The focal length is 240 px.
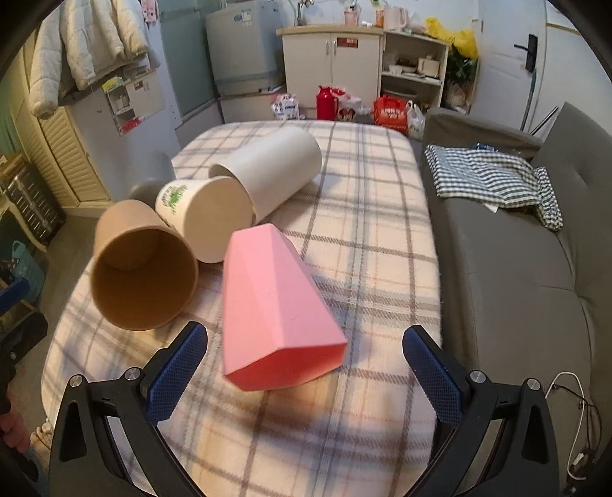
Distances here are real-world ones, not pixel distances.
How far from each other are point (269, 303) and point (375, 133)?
1.155 ft

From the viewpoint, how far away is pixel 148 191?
191 millimetres

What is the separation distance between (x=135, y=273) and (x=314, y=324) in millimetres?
195

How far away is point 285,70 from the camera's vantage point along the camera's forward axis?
1368mm

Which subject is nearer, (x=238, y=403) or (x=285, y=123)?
(x=238, y=403)

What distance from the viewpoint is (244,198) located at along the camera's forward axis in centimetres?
19.1

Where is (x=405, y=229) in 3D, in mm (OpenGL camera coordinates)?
(95, 26, -212)

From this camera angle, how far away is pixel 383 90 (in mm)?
1390

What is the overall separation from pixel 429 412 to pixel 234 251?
168mm

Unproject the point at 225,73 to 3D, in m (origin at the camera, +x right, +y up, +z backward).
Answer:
(-0.635, 1.431, -1.348)

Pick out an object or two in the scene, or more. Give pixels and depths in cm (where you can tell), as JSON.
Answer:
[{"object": "checked cloth", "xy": [493, 176], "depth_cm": 54.5}, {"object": "grey sofa", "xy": [516, 275]}, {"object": "pink faceted cup", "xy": [271, 310], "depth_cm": 10.5}]

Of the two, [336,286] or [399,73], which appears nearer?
[336,286]

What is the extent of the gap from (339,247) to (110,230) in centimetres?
18.2

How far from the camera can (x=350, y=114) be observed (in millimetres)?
1381

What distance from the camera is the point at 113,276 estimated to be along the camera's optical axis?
0.165 metres

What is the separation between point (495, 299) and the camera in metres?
0.364

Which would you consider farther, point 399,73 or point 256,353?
point 399,73

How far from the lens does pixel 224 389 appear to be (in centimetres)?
13.6
